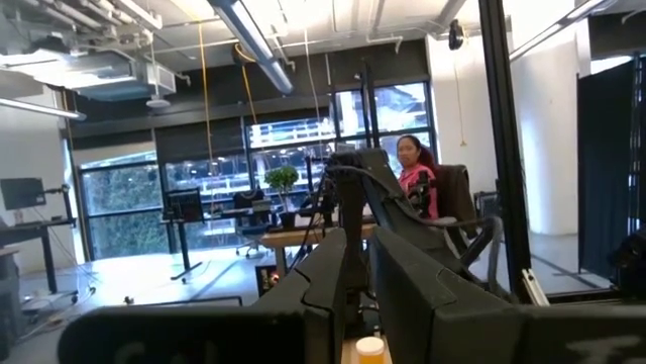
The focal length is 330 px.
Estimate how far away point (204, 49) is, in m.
4.25
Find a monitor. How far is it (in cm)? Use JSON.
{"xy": [23, 190], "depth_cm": 344.4}
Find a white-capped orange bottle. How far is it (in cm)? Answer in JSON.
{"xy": [370, 345], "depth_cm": 53.5}
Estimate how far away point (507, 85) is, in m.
0.66
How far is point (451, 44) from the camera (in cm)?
437.0
